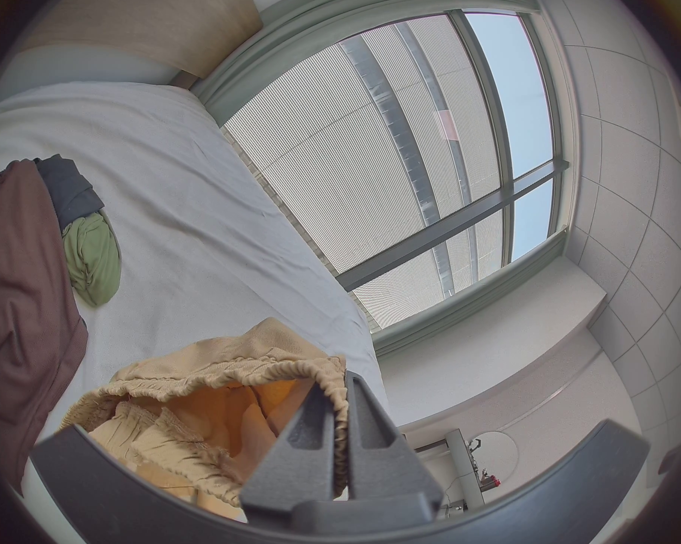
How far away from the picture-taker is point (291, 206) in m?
1.187

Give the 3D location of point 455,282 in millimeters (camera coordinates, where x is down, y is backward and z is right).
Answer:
(98, -1756, 1135)

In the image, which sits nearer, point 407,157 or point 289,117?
point 289,117

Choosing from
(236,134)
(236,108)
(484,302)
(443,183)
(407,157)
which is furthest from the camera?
(484,302)

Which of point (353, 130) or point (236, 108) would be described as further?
point (353, 130)

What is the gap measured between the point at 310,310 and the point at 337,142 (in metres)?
0.945

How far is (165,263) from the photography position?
29.2cm

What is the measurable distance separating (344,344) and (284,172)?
1.024m

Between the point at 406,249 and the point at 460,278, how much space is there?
0.782 metres

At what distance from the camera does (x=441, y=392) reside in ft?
5.161

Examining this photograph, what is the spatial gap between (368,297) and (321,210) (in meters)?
0.832

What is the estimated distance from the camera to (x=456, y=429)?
62.60 inches

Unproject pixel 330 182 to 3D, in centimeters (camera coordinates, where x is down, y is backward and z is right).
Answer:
(-56.1, -113.9, -6.2)

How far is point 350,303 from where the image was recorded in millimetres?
1420

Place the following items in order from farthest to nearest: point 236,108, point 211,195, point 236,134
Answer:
1. point 236,134
2. point 236,108
3. point 211,195

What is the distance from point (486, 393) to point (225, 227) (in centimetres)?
246.9

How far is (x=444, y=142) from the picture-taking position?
3.518 feet

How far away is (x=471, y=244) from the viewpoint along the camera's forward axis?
153.1 cm

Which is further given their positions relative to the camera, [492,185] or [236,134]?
[492,185]

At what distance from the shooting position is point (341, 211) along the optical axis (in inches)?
50.19

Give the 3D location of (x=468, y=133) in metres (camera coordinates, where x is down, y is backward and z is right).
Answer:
(-0.985, -1.037, 0.915)

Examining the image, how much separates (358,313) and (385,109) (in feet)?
4.628

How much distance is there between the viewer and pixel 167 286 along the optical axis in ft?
0.916
